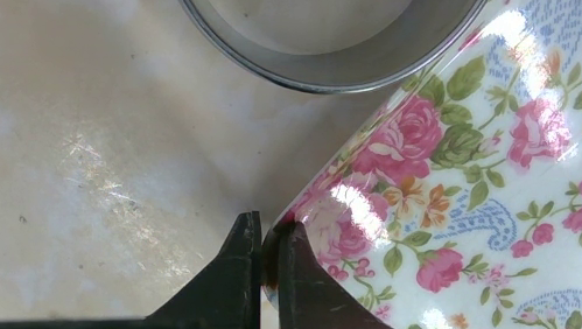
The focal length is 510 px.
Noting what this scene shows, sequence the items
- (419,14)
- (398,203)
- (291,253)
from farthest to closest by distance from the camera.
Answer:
1. (398,203)
2. (419,14)
3. (291,253)

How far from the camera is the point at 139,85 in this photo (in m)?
0.139

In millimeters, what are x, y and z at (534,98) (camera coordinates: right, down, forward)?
(69, -19, 145)

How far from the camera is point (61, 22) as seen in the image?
131 mm

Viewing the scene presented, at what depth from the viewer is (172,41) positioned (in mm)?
136

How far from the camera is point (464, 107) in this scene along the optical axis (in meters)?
0.145

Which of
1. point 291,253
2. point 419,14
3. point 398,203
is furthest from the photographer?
point 398,203

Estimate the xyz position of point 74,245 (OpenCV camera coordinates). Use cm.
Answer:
(-6.8, 2.6, 15.5)

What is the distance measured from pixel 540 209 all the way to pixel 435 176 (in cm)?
3.6

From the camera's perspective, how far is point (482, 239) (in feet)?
0.526

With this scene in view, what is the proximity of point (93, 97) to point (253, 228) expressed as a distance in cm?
5.8

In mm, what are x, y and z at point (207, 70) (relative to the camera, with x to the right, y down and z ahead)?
(-23, -26, 139)

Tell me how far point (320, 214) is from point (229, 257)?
51 mm

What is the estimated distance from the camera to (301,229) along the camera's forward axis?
13.2 cm

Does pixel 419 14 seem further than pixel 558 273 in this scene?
No

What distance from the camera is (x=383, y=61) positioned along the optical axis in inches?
4.82

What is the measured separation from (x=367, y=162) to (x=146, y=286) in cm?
8.2

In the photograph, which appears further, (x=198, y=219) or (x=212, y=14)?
(x=198, y=219)

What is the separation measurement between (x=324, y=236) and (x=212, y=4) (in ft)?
0.248

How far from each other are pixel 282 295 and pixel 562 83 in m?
0.106

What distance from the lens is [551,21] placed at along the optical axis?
0.138m

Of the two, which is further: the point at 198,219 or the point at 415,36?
the point at 198,219

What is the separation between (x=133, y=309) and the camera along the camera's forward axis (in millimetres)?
165
